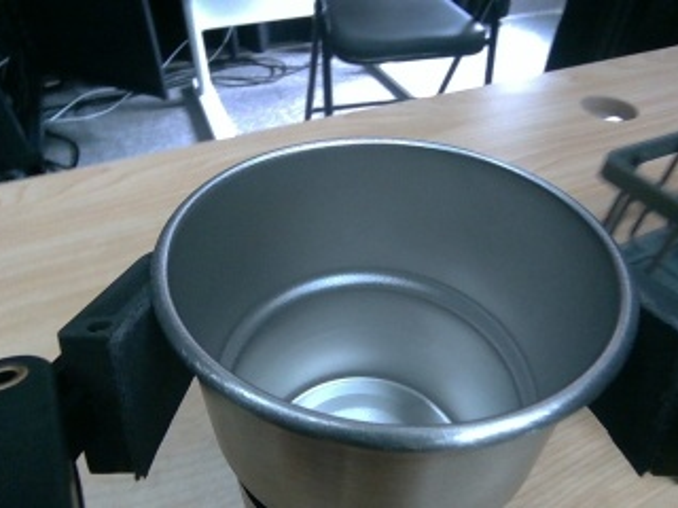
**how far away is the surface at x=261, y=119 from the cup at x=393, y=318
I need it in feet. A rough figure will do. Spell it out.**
five feet

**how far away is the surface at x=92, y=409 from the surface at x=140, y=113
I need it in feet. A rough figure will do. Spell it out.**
six feet

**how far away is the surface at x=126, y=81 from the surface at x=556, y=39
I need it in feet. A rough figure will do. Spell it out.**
five feet

